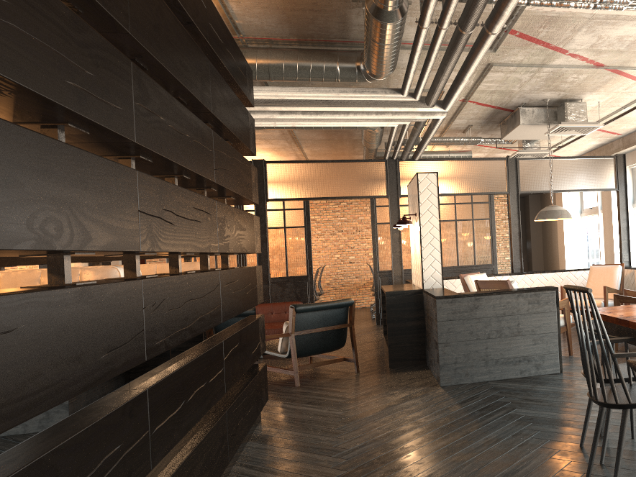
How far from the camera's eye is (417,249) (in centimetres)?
695

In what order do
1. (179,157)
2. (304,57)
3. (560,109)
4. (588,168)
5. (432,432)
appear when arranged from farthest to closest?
(588,168), (560,109), (304,57), (432,432), (179,157)

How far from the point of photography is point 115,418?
6.97 feet

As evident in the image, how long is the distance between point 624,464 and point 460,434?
1194 millimetres

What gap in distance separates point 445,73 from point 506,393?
8.95 ft

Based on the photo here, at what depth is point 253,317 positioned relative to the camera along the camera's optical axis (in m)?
4.90

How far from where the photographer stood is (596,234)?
12.1m

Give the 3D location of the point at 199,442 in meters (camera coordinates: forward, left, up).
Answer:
(3.05, 0.50, -0.93)

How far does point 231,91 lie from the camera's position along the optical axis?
426 cm

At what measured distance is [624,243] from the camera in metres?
9.36

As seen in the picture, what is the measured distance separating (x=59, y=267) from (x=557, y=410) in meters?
3.36

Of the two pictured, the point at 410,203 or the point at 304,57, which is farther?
the point at 410,203

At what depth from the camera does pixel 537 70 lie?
598cm

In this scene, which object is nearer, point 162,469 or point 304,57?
point 162,469

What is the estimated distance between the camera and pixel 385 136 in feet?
31.8

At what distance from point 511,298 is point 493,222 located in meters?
5.41

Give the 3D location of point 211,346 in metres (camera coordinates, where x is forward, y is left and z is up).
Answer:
(3.42, 0.51, -0.56)

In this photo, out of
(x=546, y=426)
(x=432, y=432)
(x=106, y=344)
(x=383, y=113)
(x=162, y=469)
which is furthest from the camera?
(x=383, y=113)

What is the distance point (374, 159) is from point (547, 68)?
403 centimetres

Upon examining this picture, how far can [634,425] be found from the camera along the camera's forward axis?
354 centimetres

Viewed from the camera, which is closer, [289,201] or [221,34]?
[221,34]

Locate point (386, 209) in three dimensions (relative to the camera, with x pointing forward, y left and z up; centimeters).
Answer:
(1069, -117, 51)

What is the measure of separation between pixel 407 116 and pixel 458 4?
6.99 feet
